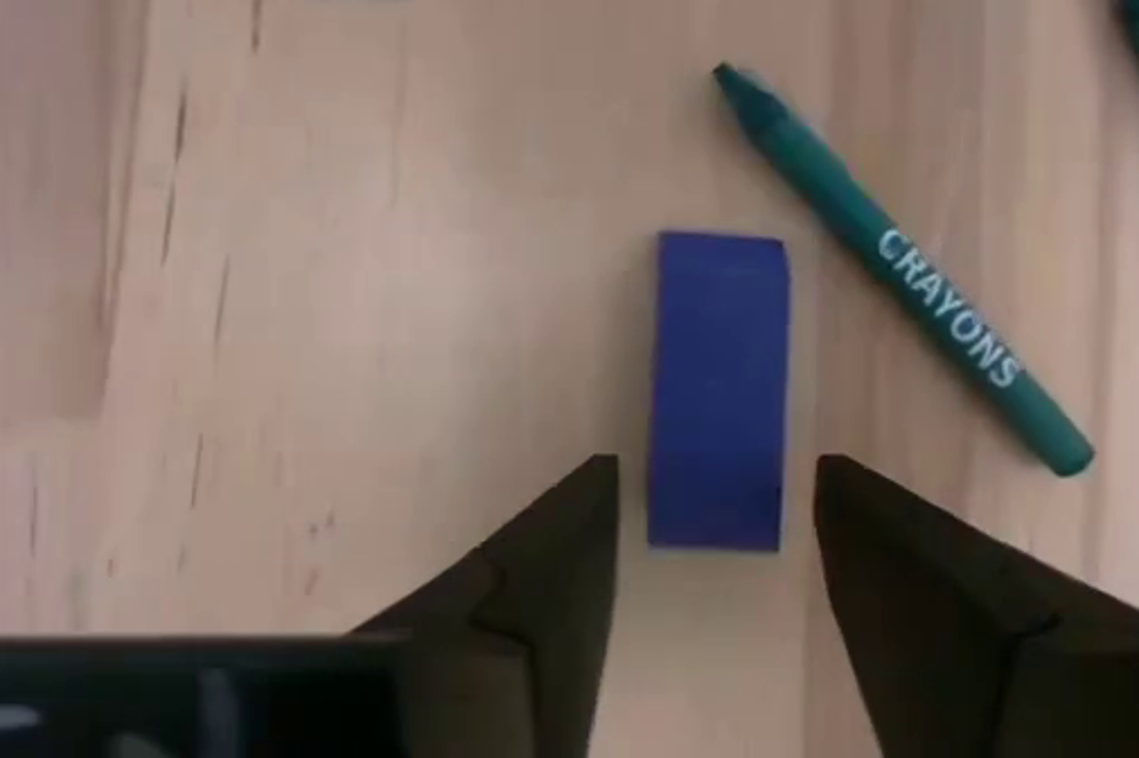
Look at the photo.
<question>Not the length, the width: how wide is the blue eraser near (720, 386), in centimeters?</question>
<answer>2.0 centimeters, roughly.</answer>
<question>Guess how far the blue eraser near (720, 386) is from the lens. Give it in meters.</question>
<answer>Its depth is about 0.111 meters.</answer>
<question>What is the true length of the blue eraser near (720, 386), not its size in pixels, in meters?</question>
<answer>around 0.048 meters</answer>
